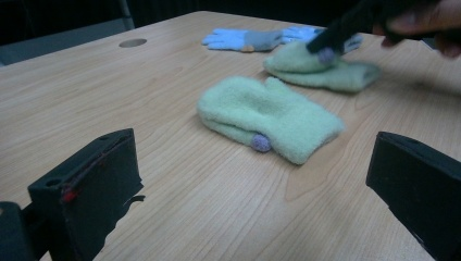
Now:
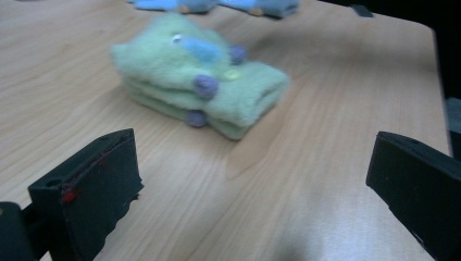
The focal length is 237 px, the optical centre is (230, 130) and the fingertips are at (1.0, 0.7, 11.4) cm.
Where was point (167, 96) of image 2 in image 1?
[231, 129]
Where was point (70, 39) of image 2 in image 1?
[156, 74]
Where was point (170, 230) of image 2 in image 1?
[230, 239]
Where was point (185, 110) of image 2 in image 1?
[250, 135]
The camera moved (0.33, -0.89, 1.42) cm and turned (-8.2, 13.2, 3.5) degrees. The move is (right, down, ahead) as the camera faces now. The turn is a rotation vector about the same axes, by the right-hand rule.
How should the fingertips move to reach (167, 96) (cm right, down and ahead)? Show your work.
In image 1: (231, 129)
Lens distortion: small
With the camera's turn undone = (231, 129) rotated by (8.2, -13.2, -3.5) degrees = (174, 96)
Parallax in x = 174 - 167 = 7 px, too small to triangulate
Estimated depth ≈ 16.1 cm
Right of the camera = (x - centre x) * depth / focal length = (167 - 230) * 16.1 / 237 = -4.3 cm
Down from the camera = (y - centre y) * depth / focal length = (96 - 130) * 16.1 / 237 = -2.3 cm
Offset = (right, down, depth) - fingertips = (-4.3, -2.3, 16.1) - (1.0, 0.7, 11.4) = (-5.3, -3.0, 4.7) cm
Between the fingers? no
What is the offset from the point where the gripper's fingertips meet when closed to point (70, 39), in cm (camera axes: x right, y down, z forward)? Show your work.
In image 1: (156, 74)
Lens distortion: small
With the camera's turn undone = (156, 74) rotated by (8.2, -13.2, -3.5) degrees = (79, 35)
Parallax in x = 79 - 70 = 9 px, too small to triangulate
Estimated depth ≈ 25.4 cm
Right of the camera ≈ -17.4 cm
Down from the camera ≈ -9.9 cm
Offset = (right, down, depth) - fingertips = (-17.4, -9.9, 25.4) - (1.0, 0.7, 11.4) = (-18.4, -10.6, 14.0) cm
Between the fingers? no
